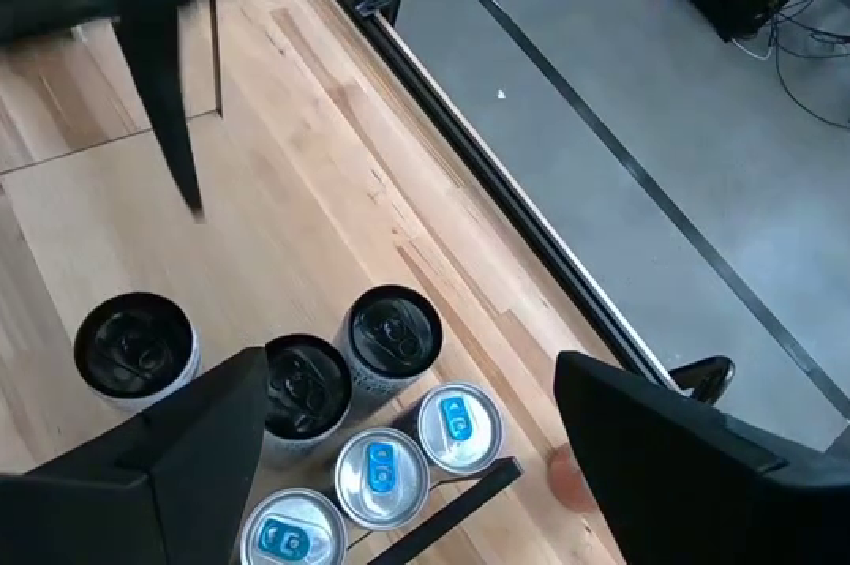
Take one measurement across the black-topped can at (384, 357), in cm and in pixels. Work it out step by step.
True size ≈ 5.1 cm
Edge pixels: (348, 311), (407, 386)
Apparent size = √((407 − 348)² + (386 − 311)²) = 95 px
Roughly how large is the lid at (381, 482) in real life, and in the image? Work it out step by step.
True size ≈ 5.0 cm
Edge pixels: (374, 430), (388, 530)
Apparent size = √((388 − 374)² + (530 − 430)²) = 101 px
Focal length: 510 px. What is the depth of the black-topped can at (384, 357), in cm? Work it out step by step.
Depth = focal length × true size ÷ apparent size = 510 × 5.1 ÷ 95 = 27.4 cm
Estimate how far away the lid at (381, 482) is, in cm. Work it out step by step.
Depth = focal length × true size ÷ apparent size = 510 × 5.0 ÷ 101 = 25.2 cm
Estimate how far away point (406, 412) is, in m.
0.306
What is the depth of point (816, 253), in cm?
195.5
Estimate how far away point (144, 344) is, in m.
0.253
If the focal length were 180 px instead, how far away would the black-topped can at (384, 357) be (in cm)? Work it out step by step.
Depth = focal length × true size ÷ apparent size = 180 × 5.1 ÷ 95 = 9.7 cm
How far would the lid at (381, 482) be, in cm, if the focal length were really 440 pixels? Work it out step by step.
Depth = focal length × true size ÷ apparent size = 440 × 5.0 ÷ 101 = 21.8 cm
